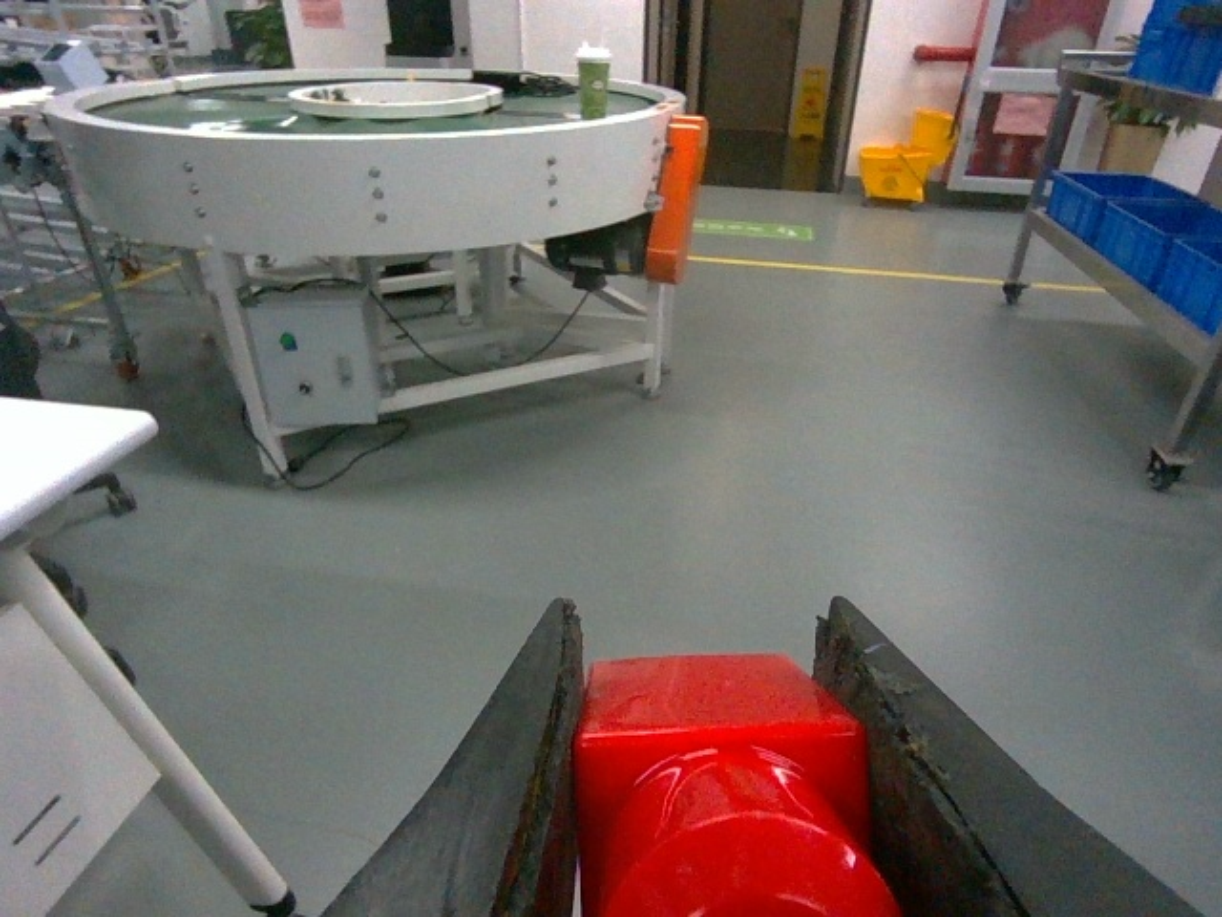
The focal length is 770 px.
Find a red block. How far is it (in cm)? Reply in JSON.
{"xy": [718, 763], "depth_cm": 7.6}
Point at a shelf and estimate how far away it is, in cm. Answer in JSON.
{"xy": [1150, 304], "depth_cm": 213.5}
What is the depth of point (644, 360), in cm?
239.0
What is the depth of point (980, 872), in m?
0.06
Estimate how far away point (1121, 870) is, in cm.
6.1
